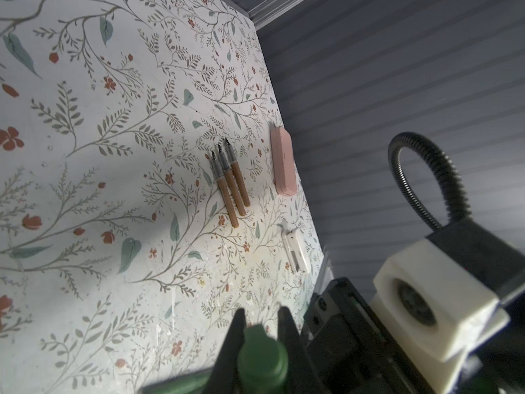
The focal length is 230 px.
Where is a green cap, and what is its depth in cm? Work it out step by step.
Position in the image: (263, 353)
Edge pixels: (238, 359), (287, 359)
Size in pixels = 287 - 238 = 49 px
Actual size ≈ 1.4 cm
Depth = focal length * actual size / size in pixels = 230 * 1.4 / 49 = 6.6 cm
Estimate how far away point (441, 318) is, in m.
0.077
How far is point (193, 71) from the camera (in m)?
0.372
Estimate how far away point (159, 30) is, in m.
0.324
